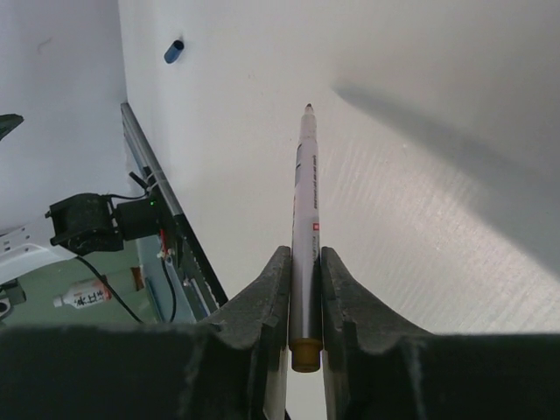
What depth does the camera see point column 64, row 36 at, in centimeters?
Approximately 69.1 cm.
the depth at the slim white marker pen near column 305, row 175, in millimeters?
It's 156 mm away.
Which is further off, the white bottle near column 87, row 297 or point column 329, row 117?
The white bottle near column 87, row 297 is more distant.
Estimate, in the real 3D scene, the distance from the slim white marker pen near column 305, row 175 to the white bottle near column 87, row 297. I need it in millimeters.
Best guess: 1131 mm.
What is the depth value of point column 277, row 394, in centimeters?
Roughly 8.1 cm.
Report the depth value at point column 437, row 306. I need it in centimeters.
Roughly 16.4 cm.
